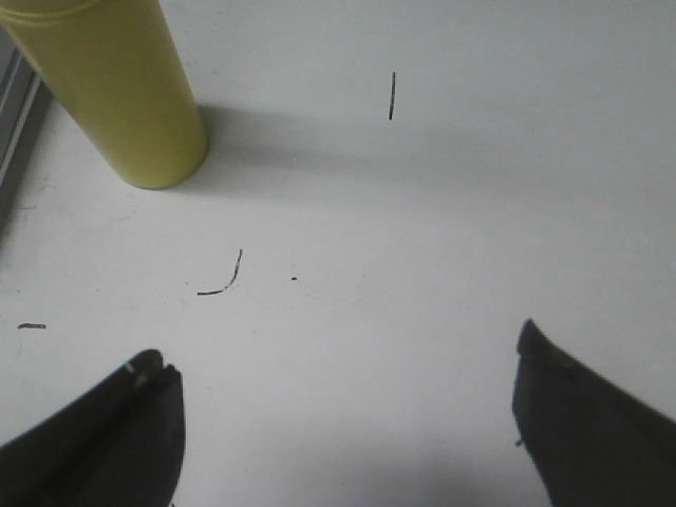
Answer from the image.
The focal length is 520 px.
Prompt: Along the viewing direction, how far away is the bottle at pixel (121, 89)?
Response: 238 mm.

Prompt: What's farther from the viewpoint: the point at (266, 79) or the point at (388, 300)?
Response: The point at (266, 79).

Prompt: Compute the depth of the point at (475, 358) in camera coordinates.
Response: 297 mm.

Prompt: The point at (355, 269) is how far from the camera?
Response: 314 mm.

